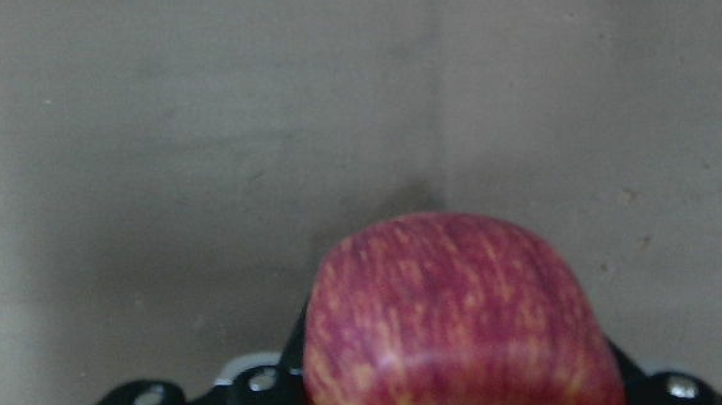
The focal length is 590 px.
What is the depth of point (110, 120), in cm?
15.7
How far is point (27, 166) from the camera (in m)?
0.158
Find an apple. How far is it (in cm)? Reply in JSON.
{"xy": [450, 325], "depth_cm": 9.7}
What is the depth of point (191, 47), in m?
0.154
